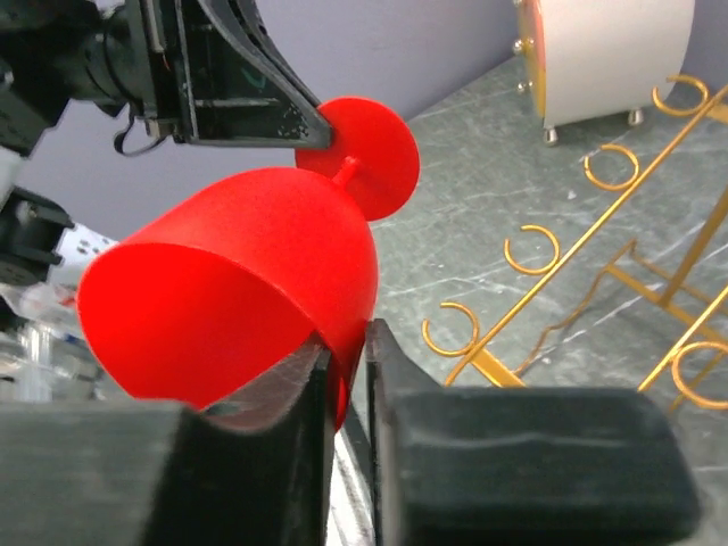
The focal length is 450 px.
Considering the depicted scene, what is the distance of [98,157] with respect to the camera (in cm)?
70.0

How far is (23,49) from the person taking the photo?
11.08 inches

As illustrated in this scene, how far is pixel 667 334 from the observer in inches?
21.16

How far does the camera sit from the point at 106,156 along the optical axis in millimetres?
703

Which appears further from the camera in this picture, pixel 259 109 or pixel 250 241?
pixel 259 109

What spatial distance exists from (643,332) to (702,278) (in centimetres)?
10.4

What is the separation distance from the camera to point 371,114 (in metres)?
0.240

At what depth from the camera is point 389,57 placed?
2.555 feet

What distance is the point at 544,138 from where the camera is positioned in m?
0.730

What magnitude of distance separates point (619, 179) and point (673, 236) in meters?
0.115

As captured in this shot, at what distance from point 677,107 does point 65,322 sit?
1052 mm

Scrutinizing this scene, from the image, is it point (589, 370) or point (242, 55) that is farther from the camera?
point (589, 370)

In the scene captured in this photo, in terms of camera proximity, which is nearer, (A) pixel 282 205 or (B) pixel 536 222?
(A) pixel 282 205

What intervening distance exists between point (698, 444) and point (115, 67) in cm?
63.0

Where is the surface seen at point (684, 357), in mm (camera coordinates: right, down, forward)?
(366, 103, 519)

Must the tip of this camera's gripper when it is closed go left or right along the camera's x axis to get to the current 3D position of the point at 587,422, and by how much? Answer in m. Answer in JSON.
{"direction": "right", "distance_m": 0.019}

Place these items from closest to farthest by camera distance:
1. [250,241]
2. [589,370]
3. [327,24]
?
[250,241], [589,370], [327,24]

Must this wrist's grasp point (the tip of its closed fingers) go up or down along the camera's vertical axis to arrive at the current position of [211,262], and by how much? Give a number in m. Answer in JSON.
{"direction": "up", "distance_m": 0.020}

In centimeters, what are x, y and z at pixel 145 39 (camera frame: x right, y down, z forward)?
(-12.0, -12.2, 23.3)

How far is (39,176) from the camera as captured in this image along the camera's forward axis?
2.250ft

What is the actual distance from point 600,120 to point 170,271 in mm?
747

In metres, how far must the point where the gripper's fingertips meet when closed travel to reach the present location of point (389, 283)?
0.552

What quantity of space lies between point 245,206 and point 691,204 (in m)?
0.668

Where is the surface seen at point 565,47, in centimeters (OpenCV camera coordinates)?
(23.7, -27.3, 54.3)

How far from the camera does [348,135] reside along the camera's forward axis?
0.814ft

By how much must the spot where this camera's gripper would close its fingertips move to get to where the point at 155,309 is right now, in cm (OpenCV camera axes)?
(-7.3, -0.3, 0.5)

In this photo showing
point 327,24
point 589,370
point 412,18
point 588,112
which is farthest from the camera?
point 412,18
